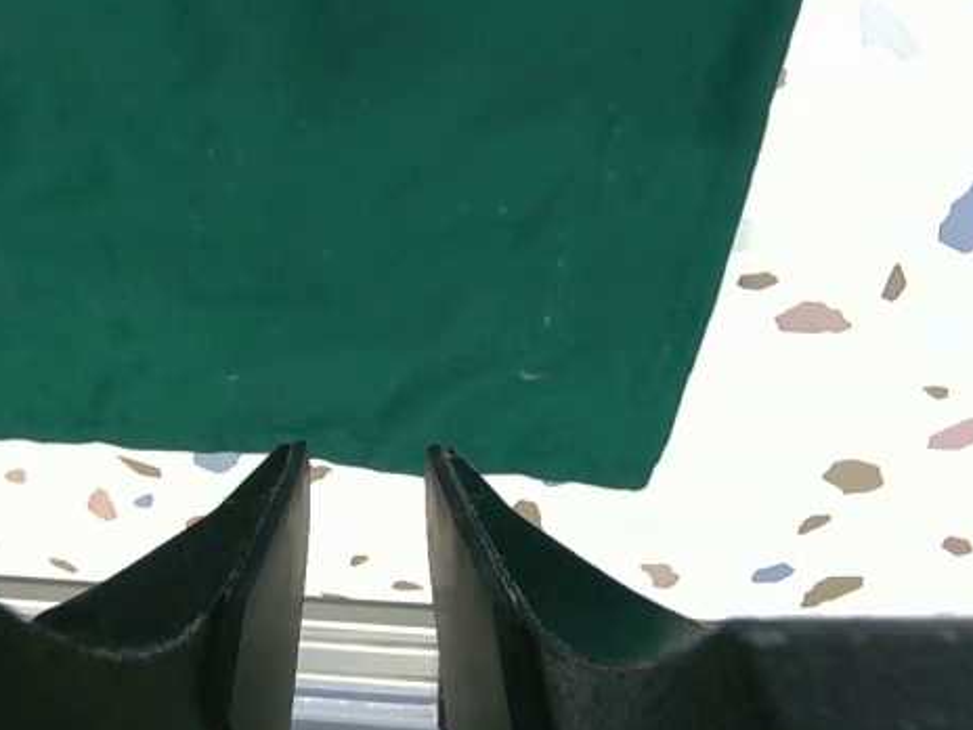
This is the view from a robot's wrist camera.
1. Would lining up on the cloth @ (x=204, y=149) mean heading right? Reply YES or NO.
NO
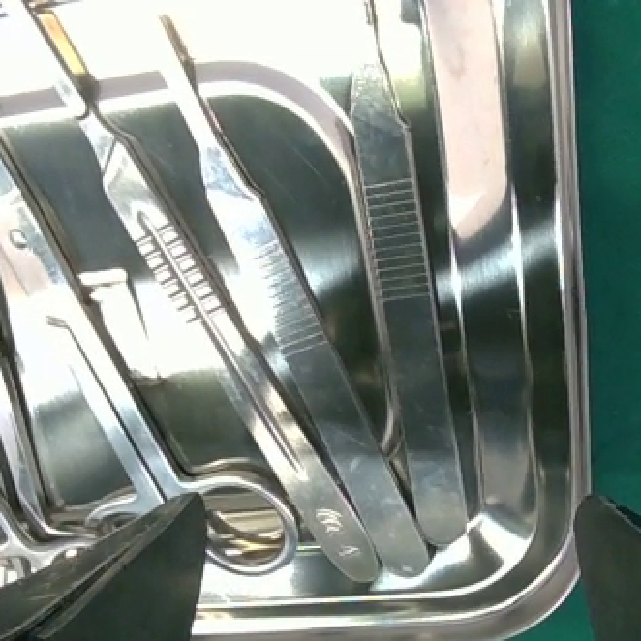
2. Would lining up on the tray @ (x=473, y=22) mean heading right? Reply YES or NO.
YES
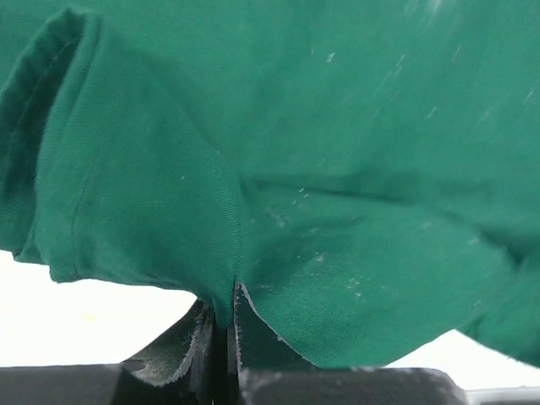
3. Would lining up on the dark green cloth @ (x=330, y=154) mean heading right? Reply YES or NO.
YES
